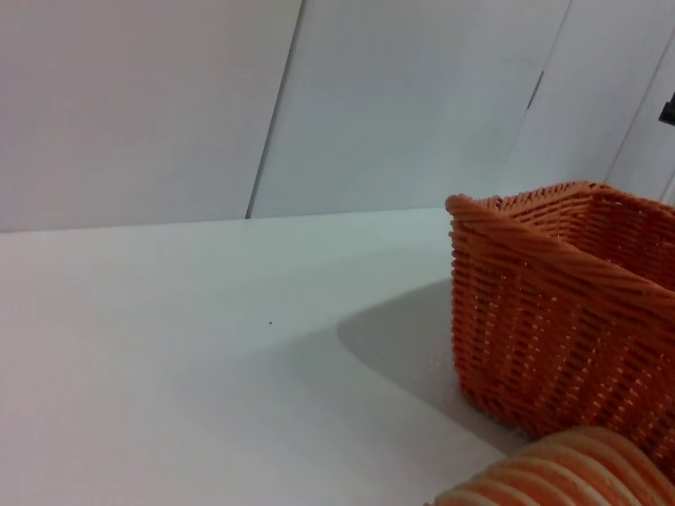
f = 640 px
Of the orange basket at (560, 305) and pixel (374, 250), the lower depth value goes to the orange basket at (560, 305).
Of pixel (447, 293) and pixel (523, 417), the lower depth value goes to pixel (523, 417).
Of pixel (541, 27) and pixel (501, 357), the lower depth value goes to pixel (501, 357).
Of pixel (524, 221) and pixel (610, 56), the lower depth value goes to pixel (524, 221).
